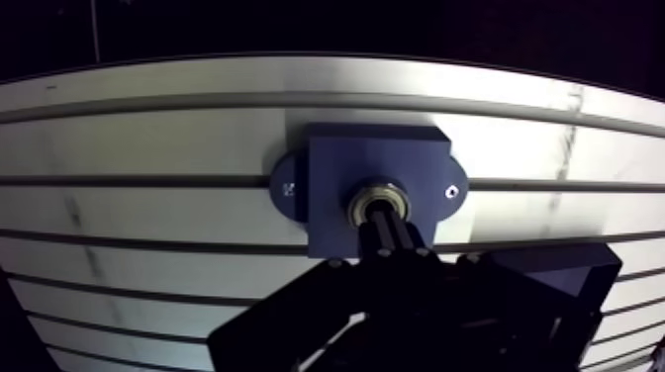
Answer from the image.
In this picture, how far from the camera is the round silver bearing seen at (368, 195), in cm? The camera is 19.3 centimetres from the round silver bearing seen at (368, 195).
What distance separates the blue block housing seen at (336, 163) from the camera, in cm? About 19.4 centimetres from the camera.
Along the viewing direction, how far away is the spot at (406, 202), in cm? It's roughly 19.7 centimetres from the lens.
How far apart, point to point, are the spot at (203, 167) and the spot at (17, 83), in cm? Around 14.9 centimetres, point to point.
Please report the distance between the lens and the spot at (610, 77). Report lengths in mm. Roughly 196 millimetres.
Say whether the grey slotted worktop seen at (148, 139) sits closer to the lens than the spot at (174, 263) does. yep
